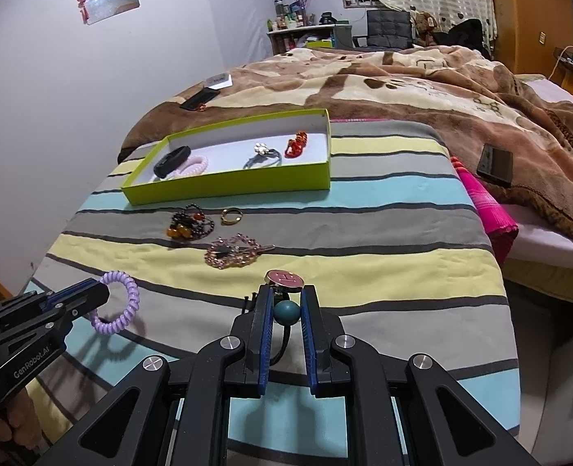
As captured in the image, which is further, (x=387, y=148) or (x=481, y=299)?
(x=387, y=148)

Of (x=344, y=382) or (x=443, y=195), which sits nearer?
(x=344, y=382)

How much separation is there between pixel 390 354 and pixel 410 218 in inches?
4.75

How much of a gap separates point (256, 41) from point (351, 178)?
7.942 ft

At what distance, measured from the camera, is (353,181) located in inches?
10.12

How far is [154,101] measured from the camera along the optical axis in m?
1.363

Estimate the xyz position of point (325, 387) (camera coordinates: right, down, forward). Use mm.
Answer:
(11, 44, 61)

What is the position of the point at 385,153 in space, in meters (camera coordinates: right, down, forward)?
(0.123, -0.098, 0.285)

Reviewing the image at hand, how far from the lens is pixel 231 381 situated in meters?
0.062

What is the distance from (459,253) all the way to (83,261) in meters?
0.404

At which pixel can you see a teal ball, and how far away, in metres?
[286, 313], 0.109 metres

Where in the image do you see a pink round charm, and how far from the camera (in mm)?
(285, 278), 131 mm

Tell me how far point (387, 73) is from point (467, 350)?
3.276 feet

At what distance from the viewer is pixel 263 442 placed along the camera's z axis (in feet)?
0.354

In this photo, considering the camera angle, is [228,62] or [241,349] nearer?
[241,349]

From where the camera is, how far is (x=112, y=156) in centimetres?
125.8

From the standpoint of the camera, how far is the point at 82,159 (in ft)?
3.546

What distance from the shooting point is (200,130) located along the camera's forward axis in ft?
1.228

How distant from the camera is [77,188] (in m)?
1.115
